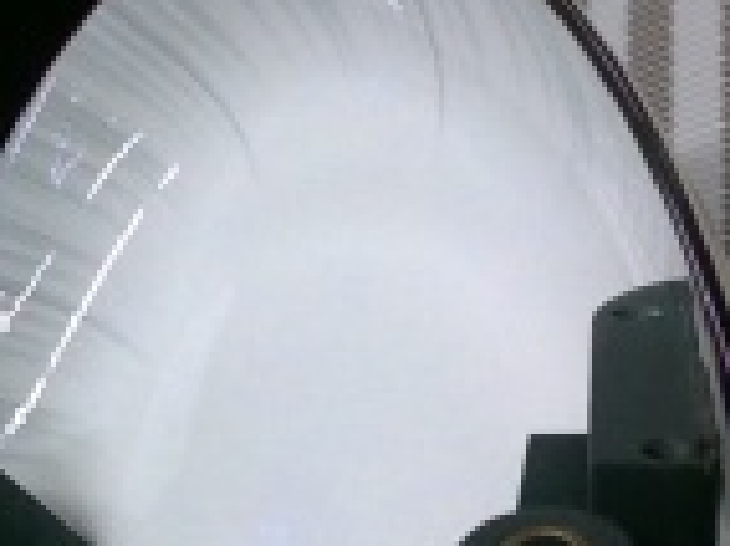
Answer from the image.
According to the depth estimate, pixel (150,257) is 0.212m from the camera.
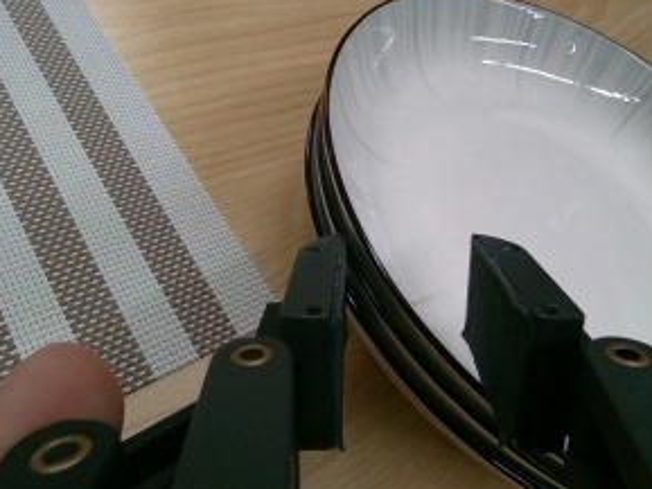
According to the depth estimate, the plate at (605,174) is 0.192m from the camera.
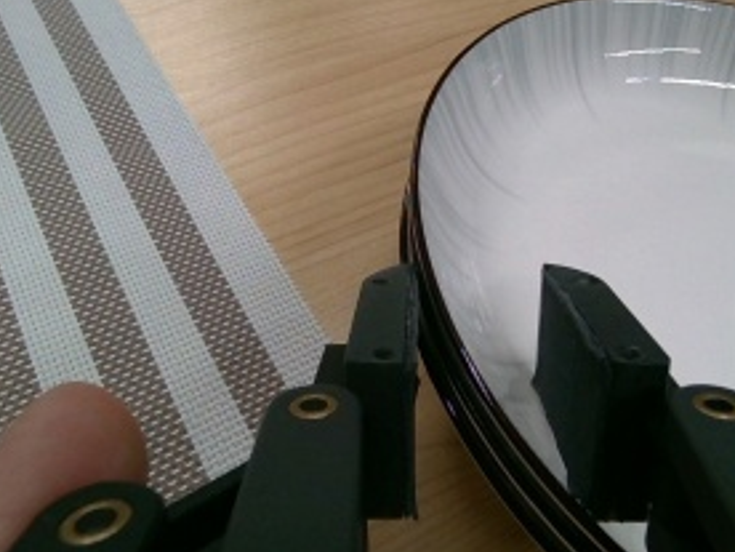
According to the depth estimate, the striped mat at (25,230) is 0.154m from the camera.
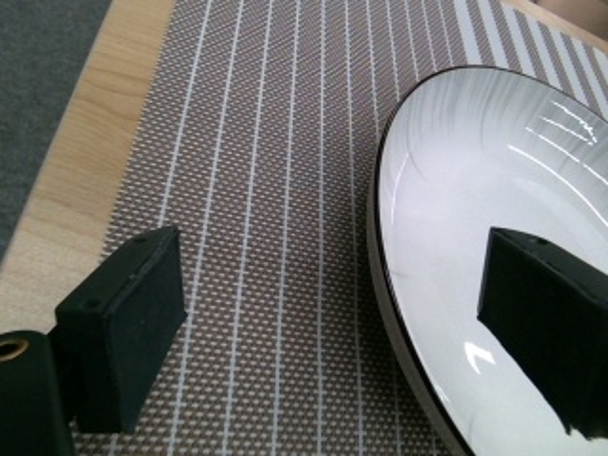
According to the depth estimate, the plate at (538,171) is 0.195m from the camera.
